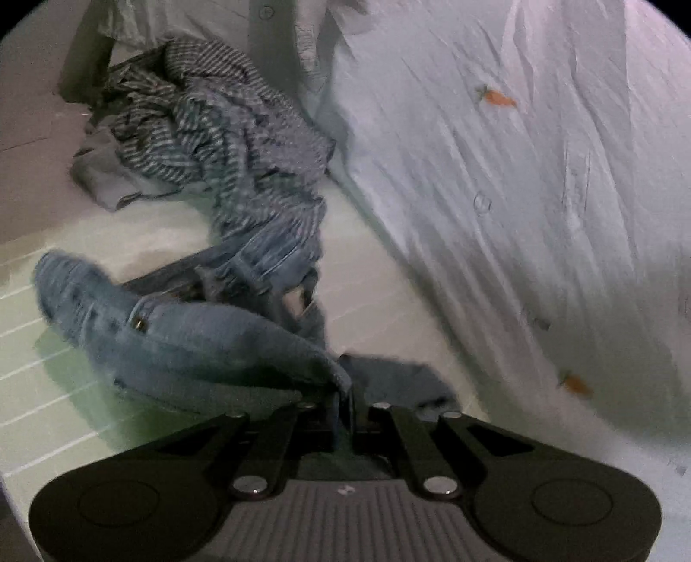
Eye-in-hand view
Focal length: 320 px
Work out which of the point at (294, 296) and the point at (212, 295) is closer to the camera. -> point at (212, 295)
If you measured straight from the point at (473, 289) to the point at (448, 131) with a ruler, what would you get in centimeters? Just the number. -> 26.0
Is the point at (546, 135) nearer to the camera than the point at (448, 131), or the other way round? -> point at (546, 135)
